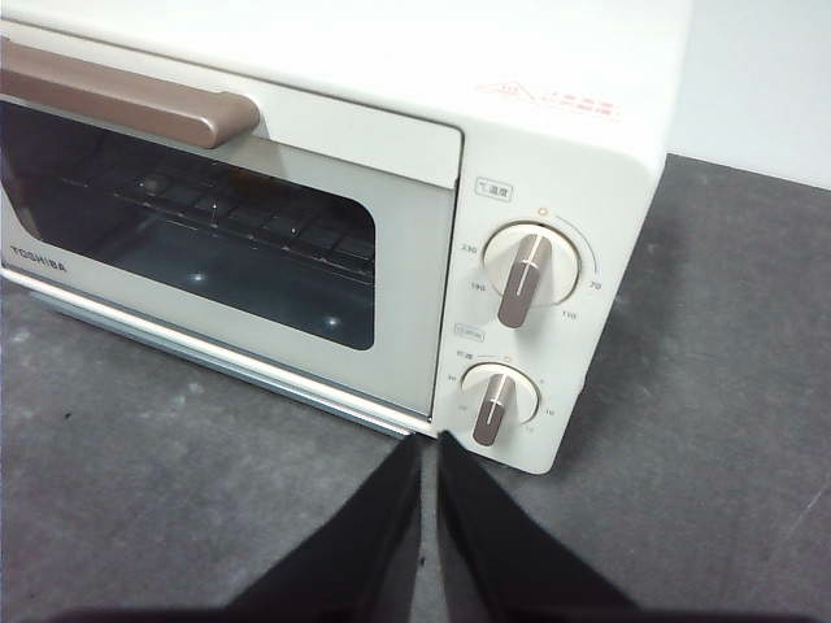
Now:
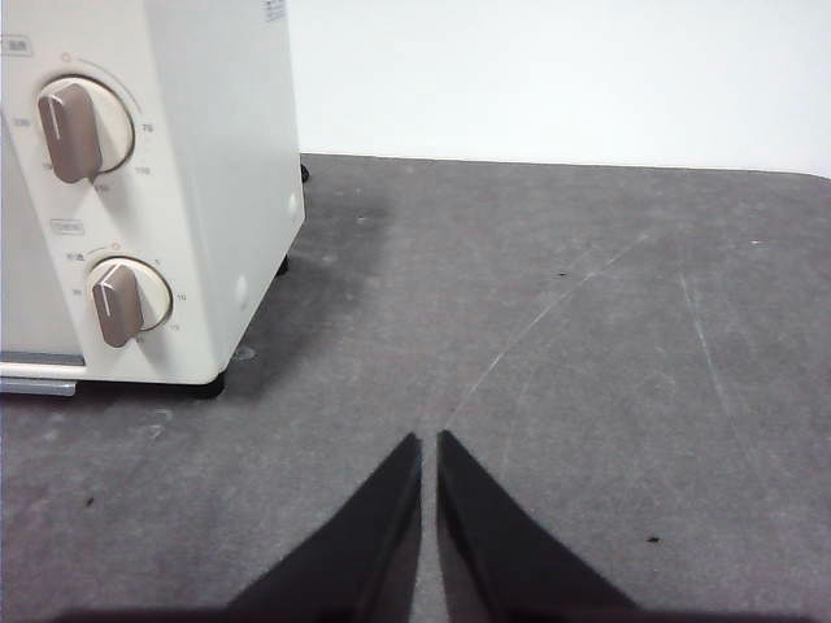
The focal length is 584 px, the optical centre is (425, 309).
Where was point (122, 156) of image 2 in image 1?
[556, 300]
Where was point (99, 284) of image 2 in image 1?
[491, 400]
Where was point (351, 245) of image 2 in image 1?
[642, 285]
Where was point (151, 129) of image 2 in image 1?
[598, 287]
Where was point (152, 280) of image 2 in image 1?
[529, 394]
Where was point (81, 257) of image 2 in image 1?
[469, 356]
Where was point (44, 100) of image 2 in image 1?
[522, 265]
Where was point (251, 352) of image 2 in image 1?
hidden
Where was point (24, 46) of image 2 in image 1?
[505, 193]
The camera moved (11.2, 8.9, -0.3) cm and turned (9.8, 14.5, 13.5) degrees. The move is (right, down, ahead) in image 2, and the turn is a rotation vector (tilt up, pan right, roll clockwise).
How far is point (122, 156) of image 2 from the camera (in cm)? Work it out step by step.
Same point in image 1: (556, 300)
Lens distortion: small
With the camera's turn undone = (556, 300) rotated by (-9.8, -14.5, -13.5) degrees = (414, 386)
Shift in x = 414 − 122 = 292 px
Pixels from centre = 414 − 425 = -11 px
Depth = (focal length × move right − pixels from centre × move ahead) ÷ shift = (584 × 11.2 − (-11) × (-0.3)) ÷ 292 = (6540.8 − 3.3) ÷ 292 = 6537.5 ÷ 292 = 22.4 cm
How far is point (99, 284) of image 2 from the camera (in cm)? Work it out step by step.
Same point in image 1: (491, 400)
Lens distortion: small
With the camera's turn undone = (491, 400) rotated by (-9.8, -14.5, -13.5) degrees = (376, 504)
Shift in x = 376 − 99 = 277 px
Pixels from centre = 376 − 425 = -49 px
Depth = (focal length × move right − pixels from centre × move ahead) ÷ shift = (584 × 11.2 − (-49) × (-0.3)) ÷ 277 = (6540.8 − 14.7) ÷ 277 = 6526.1 ÷ 277 = 23.6 cm
